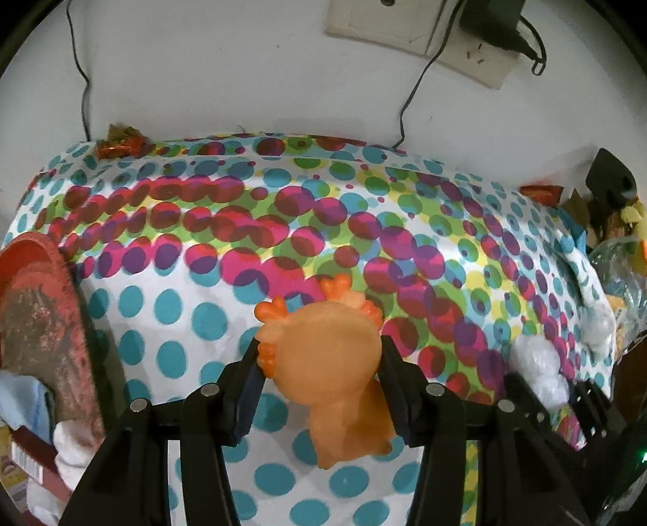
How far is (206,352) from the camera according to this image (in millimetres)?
136

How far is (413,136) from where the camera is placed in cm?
23.2

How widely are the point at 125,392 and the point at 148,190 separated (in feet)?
0.56

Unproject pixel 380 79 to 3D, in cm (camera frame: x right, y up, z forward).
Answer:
(5.0, 16.5, 17.9)

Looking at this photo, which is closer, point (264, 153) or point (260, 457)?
point (260, 457)

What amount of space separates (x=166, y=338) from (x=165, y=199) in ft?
0.39

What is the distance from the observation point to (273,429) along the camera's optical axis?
121mm

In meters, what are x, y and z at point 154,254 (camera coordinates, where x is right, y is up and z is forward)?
(-0.126, 0.008, 0.159)

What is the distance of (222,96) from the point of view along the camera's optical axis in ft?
0.63

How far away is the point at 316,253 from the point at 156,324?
123 millimetres

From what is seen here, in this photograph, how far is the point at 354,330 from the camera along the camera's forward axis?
93 millimetres

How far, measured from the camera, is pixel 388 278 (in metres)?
0.18

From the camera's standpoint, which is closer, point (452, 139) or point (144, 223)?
point (144, 223)

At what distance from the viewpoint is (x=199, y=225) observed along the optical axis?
0.577 feet

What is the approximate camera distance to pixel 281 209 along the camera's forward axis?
0.19 metres

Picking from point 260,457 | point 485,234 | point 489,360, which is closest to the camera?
point 260,457

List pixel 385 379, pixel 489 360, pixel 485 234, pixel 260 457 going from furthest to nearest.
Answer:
pixel 485 234 → pixel 489 360 → pixel 260 457 → pixel 385 379

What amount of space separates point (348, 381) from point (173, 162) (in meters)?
0.24

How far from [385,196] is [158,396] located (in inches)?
9.19

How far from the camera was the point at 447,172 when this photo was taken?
0.810 ft

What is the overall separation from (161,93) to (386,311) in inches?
11.38

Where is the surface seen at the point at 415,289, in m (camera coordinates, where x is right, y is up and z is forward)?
(0.067, -0.019, 0.176)

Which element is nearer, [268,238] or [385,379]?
[385,379]
